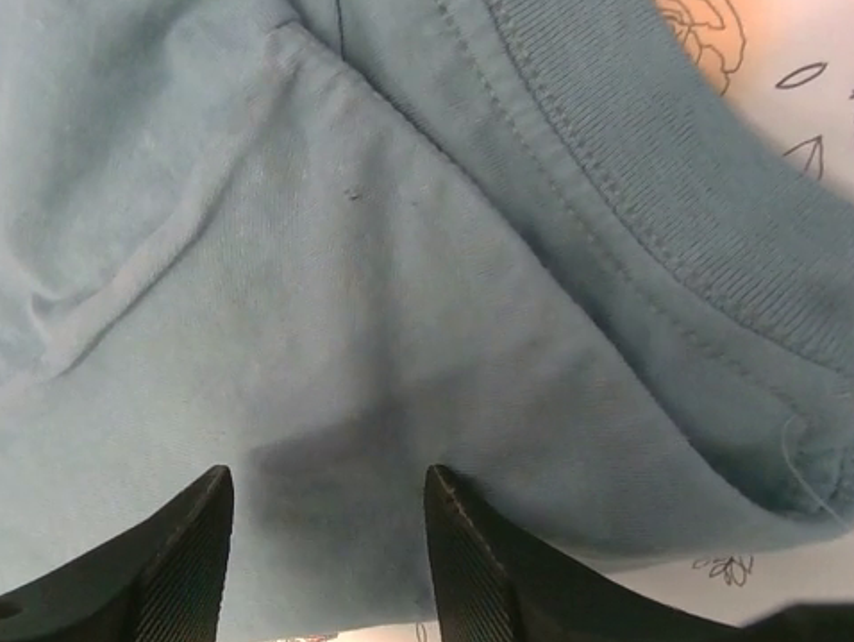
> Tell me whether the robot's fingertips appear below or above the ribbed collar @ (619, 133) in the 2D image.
below
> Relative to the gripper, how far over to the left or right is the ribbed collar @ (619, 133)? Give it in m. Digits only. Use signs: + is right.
+0.047
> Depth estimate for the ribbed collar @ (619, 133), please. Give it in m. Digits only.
0.111
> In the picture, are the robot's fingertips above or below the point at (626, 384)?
below
